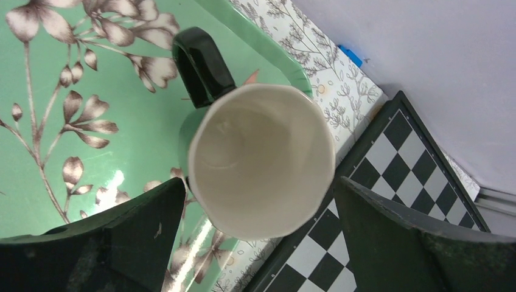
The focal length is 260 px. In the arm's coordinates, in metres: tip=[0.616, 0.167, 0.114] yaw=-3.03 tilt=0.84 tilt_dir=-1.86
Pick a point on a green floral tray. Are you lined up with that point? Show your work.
Green floral tray: at (95, 104)
Going straight down, the gripper lands at: (216, 156)
Offset right in the picture ≈ -0.092 m
Offset up in the picture ≈ 0.046 m
Picture right, in the arm's axes = (cos(yaw), sin(yaw)) = (cos(-3.03), sin(-3.03)) = (-0.994, -0.111)
Picture up, in the arm's axes = (-sin(yaw), cos(yaw)) = (0.111, -0.994)
Move = offset right × picture right + offset up × picture up = -0.092 × (-0.994, -0.111) + 0.046 × (0.111, -0.994) = (0.097, -0.036) m
Goal = tip + move = (0.616, 0.167) + (0.097, -0.036) = (0.713, 0.131) m
Distance to move = √(0.097² + (-0.036)²) = 0.103 m
Lined up (within 0.02 m)? 0.103 ≥ 0.02, so no
